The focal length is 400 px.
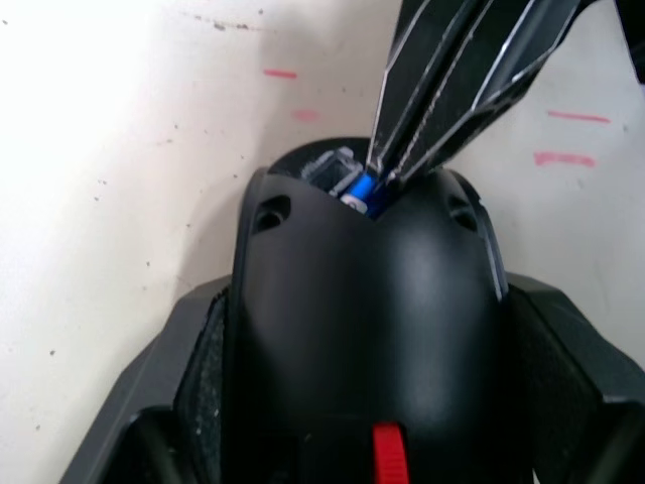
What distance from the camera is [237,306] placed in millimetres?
78

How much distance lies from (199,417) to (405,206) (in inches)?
2.25

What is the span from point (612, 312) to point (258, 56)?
5.25 inches

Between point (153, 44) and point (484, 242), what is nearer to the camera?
point (484, 242)

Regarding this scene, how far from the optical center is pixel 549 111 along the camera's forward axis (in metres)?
0.141

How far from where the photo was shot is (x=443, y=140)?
0.262ft

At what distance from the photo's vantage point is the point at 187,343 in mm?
65

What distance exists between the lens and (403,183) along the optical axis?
88mm

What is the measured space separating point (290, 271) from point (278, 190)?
1.9 centimetres

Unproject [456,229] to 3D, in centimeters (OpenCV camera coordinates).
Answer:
(2.8, -0.3, 8.4)

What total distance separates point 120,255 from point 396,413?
76 millimetres

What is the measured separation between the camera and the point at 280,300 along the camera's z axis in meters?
0.076

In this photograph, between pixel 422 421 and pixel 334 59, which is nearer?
pixel 422 421

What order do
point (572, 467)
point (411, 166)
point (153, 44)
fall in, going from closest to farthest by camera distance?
point (572, 467) → point (411, 166) → point (153, 44)

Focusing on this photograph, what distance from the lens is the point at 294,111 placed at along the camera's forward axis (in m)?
0.128

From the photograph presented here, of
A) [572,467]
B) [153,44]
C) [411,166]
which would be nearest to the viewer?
[572,467]

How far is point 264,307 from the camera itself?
0.250ft

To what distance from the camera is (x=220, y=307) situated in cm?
7.7

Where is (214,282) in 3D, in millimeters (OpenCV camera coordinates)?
(-24, 8, 87)

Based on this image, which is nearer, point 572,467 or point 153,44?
point 572,467

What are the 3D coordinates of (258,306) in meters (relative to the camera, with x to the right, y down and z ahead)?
(-0.013, 0.011, 0.076)

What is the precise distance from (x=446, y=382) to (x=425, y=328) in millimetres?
10

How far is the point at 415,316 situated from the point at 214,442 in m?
0.043
